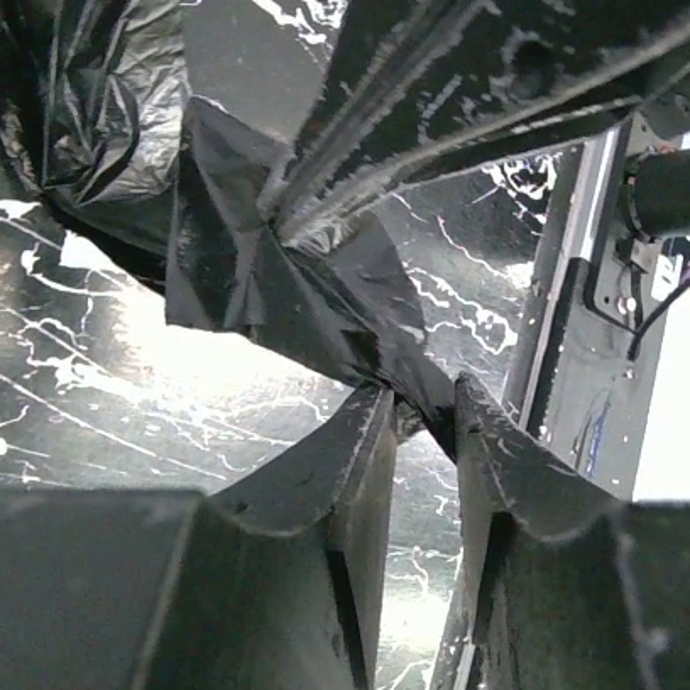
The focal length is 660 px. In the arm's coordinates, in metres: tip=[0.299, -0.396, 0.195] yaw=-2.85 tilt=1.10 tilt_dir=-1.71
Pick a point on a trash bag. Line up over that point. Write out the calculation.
Trash bag: pixel (142, 166)
Where the gripper would land: (164, 369)
Offset right in the image ~ -0.016 m
Offset up in the image ~ 0.085 m
Image right, in the arm's axes = (cos(yaw), sin(yaw)) = (cos(-2.85), sin(-2.85)) = (-0.958, -0.287)
Image up, in the arm's axes = (-sin(yaw), cos(yaw)) = (0.287, -0.958)
Move = offset right * image right + offset up * image up = -0.016 * (-0.958, -0.287) + 0.085 * (0.287, -0.958) = (0.040, -0.077) m
Goal = tip + move = (0.299, -0.396) + (0.040, -0.077) = (0.339, -0.473) m
Length of the move = sqrt(0.040**2 + (-0.077)**2) = 0.087 m
Lined up to begin with (within 0.02 m)? 0.087 >= 0.02, so no
